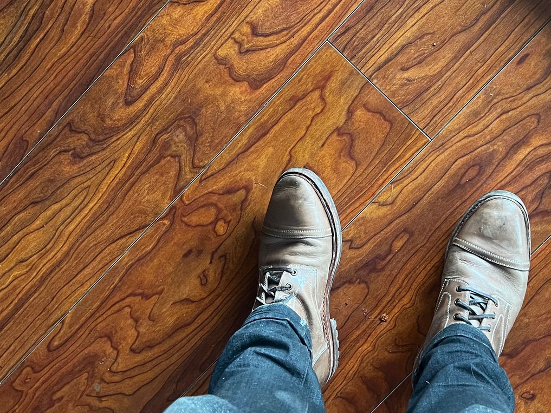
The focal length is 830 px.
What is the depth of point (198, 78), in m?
1.120
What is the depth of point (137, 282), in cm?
110.9
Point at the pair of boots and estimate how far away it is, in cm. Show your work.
Pixel: (465, 269)
Opposite edges: (259, 256), (527, 271)
Size in pixels = sqrt((527 - 259)^2 + (271 - 256)^2) = 268 px
True size: about 35.1 cm
Depth = focal length * true size / size in pixels = 830 * 35.1 / 268 = 108.7 cm
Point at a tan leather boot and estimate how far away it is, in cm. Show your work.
Pixel: (303, 259)
Opposite edges: (291, 169), (321, 384)
Size in pixels = sqrt((321 - 291)^2 + (384 - 169)^2) = 217 px
True size: about 28.3 cm
Depth = focal length * true size / size in pixels = 830 * 28.3 / 217 = 108.2 cm
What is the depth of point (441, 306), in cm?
108.0
